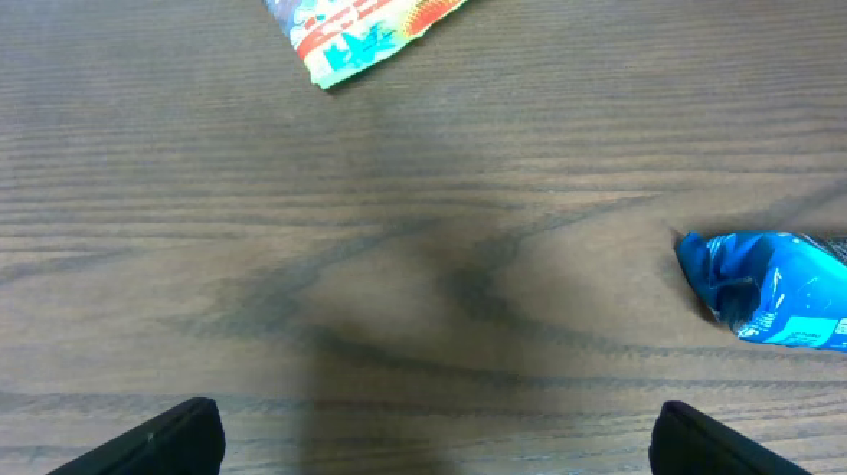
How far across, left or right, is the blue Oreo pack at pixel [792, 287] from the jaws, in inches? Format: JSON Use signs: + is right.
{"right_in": 5.0}
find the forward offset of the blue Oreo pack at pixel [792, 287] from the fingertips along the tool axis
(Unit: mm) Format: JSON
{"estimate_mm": 72}
